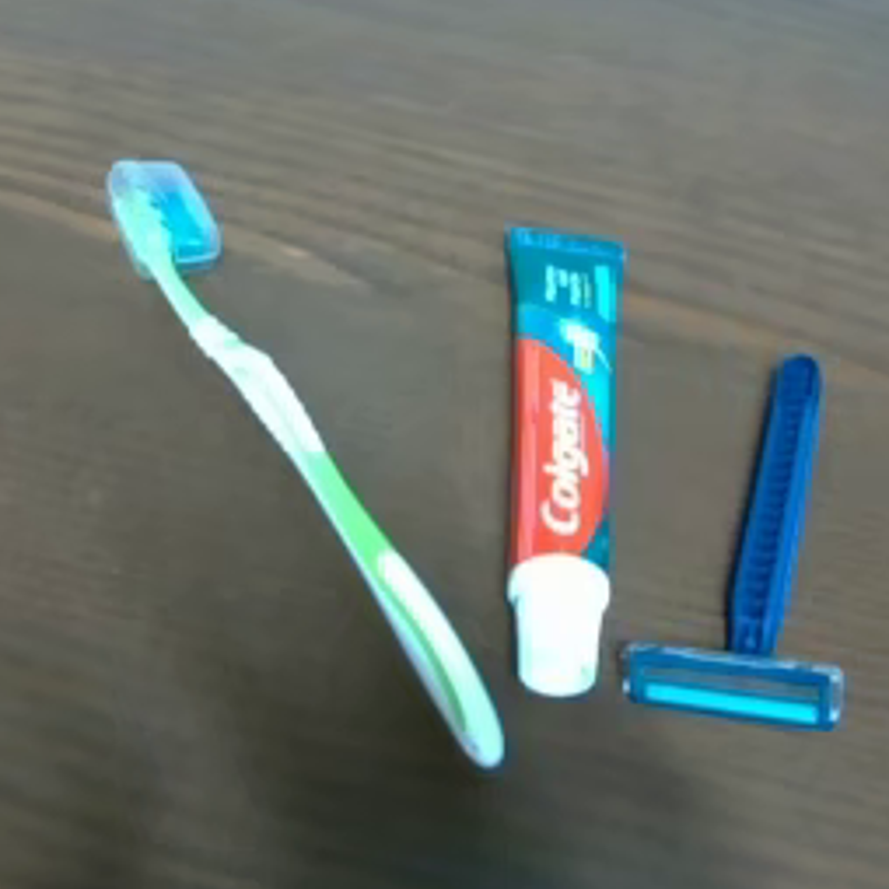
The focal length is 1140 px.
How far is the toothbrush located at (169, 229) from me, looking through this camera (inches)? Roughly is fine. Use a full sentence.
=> The toothbrush located at (169, 229) has a depth from the camera of 12 inches.
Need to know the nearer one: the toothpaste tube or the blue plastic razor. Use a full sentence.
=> In this photo, of the toothpaste tube and the blue plastic razor, the one closer to the camera is the blue plastic razor.
